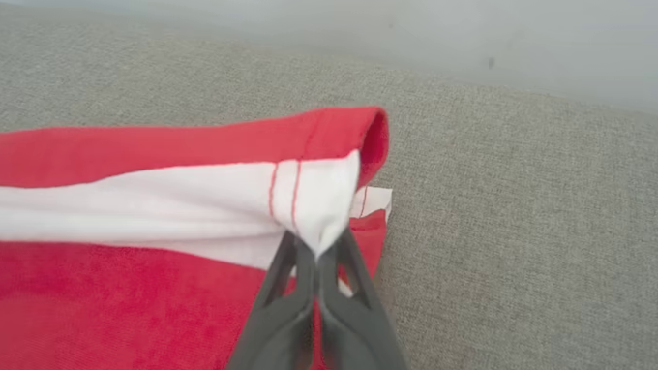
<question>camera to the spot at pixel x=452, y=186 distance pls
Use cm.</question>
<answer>The depth is 21.8 cm.</answer>
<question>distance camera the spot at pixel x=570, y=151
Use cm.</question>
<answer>I'd estimate 22.8 cm.</answer>
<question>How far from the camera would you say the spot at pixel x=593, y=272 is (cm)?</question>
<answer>Depth: 18.4 cm.</answer>
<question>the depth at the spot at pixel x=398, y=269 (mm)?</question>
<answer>Close to 191 mm.</answer>
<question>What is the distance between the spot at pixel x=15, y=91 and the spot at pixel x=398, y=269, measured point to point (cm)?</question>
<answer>Around 26.3 cm.</answer>
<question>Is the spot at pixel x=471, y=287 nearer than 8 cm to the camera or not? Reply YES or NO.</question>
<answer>NO.</answer>
